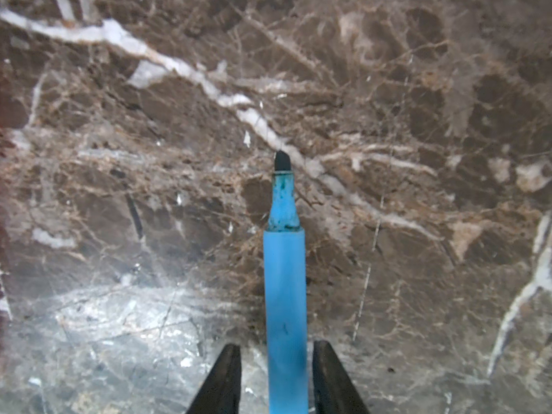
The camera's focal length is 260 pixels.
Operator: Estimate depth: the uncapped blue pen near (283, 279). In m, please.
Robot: 0.092m.
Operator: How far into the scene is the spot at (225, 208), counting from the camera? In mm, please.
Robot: 102mm.
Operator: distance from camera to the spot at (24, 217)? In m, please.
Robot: 0.099m.
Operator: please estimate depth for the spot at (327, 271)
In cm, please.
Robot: 10.8cm.
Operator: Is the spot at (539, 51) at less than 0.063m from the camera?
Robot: No.
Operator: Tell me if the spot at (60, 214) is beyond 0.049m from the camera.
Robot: Yes.
